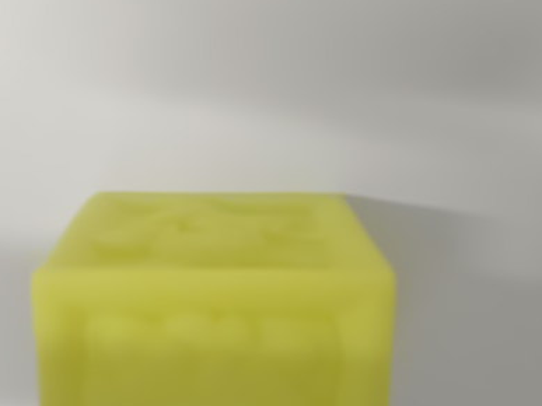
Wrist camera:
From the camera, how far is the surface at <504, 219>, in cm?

Close to 16.0 centimeters.

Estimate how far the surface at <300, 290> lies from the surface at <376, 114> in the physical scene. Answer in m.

They're about 0.058 meters apart.

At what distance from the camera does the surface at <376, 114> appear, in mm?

It's 153 millimeters away.

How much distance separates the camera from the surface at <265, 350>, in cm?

Somewhere near 10.9 centimeters.

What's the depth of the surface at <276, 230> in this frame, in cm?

13.1 centimeters from the camera.

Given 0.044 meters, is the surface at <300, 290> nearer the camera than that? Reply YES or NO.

NO.

